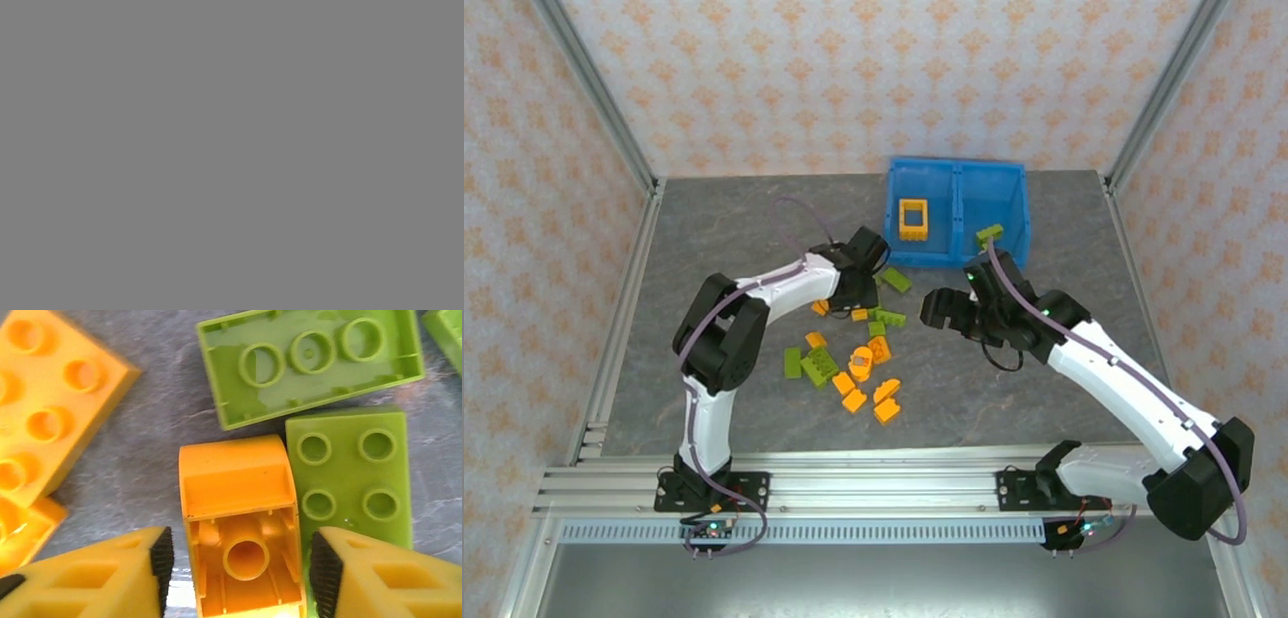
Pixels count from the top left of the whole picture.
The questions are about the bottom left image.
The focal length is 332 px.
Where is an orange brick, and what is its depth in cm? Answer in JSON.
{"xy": [238, 496], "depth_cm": 9.1}
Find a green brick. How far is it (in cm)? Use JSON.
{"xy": [352, 479], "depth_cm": 9.7}
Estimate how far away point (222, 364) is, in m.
0.096
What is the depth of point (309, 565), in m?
0.099
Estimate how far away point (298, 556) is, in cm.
9.3
